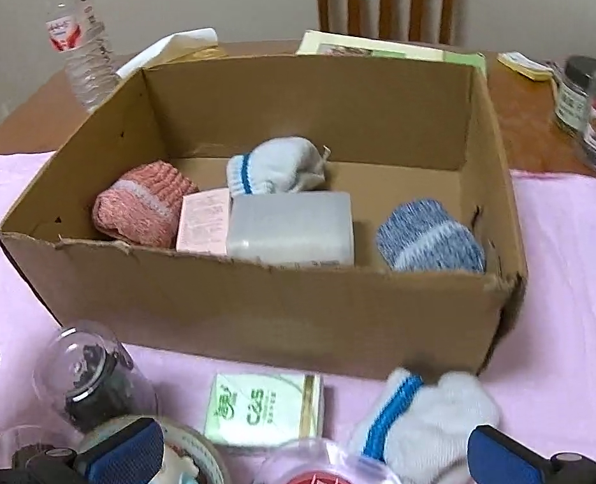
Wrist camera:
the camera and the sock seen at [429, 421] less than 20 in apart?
yes
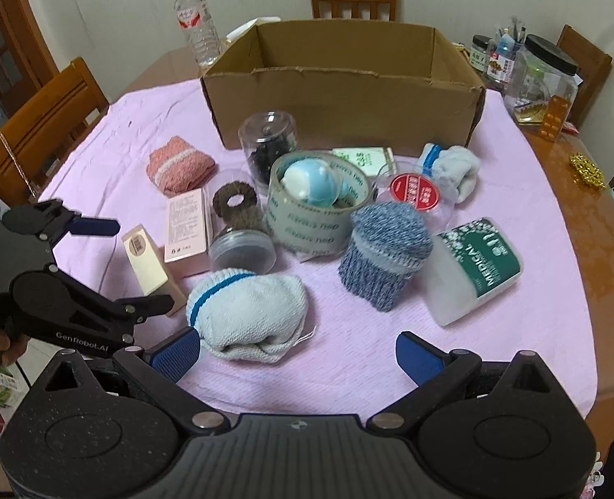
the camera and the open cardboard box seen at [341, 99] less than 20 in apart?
yes
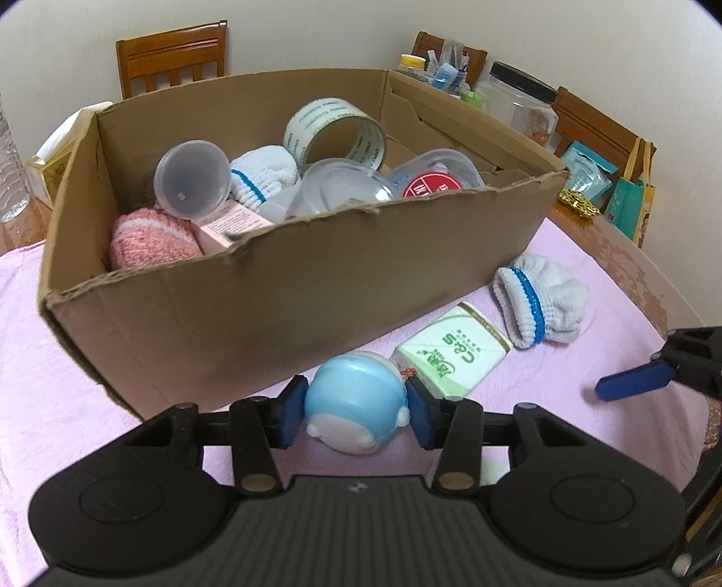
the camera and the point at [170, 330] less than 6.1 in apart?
yes
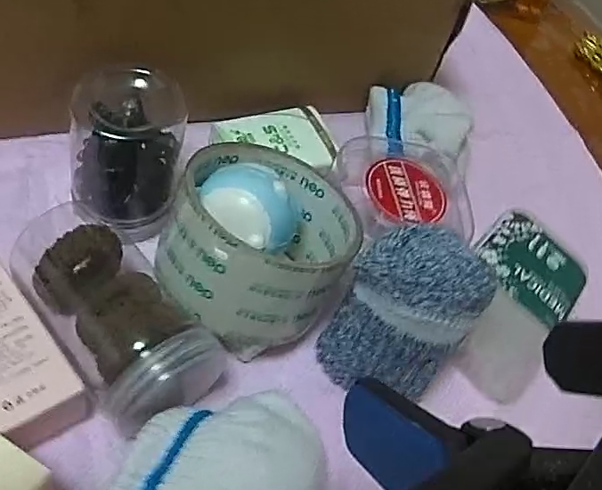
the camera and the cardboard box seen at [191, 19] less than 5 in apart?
no
